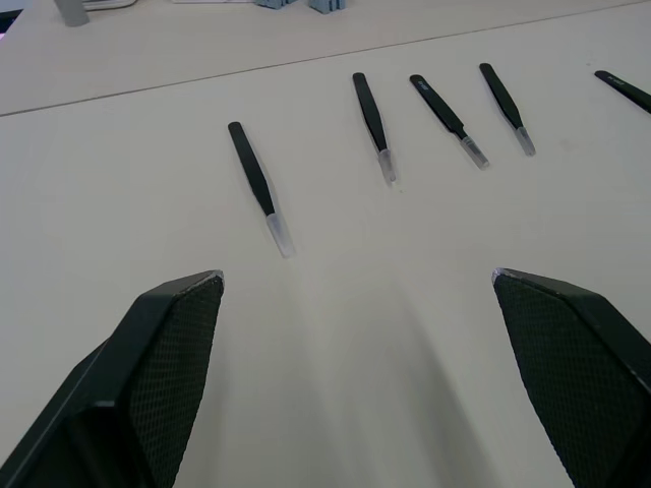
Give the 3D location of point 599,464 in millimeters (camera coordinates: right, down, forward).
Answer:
(45, 36, 64)

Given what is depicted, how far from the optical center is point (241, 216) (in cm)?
20.3

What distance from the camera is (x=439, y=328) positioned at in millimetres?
152

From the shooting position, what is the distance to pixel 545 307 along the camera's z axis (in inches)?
3.12

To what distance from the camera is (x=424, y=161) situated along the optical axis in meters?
0.223

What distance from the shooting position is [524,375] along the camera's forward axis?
8.9 centimetres

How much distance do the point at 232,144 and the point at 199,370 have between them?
0.184 m

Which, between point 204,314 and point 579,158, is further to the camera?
point 579,158

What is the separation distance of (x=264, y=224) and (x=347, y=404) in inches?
3.79

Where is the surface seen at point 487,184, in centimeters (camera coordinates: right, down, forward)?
(8.3, -3.0, 20.5)

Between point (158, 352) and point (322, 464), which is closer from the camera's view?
point (158, 352)

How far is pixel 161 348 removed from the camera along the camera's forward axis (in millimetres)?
65

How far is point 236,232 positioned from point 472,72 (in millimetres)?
208

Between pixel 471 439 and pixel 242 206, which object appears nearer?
pixel 471 439

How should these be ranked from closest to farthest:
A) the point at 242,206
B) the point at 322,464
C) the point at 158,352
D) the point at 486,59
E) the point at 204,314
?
the point at 158,352 < the point at 204,314 < the point at 322,464 < the point at 242,206 < the point at 486,59

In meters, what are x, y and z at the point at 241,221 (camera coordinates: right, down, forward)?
(-0.042, -0.011, 0.201)

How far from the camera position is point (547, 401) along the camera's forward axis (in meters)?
0.079

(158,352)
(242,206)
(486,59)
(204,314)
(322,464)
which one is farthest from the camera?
(486,59)

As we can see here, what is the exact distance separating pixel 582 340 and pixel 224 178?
19.3cm

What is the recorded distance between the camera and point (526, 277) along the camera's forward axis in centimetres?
9.1

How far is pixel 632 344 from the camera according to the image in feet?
0.204

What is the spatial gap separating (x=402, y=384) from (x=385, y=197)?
0.320 feet

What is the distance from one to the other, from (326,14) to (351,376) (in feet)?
1.178
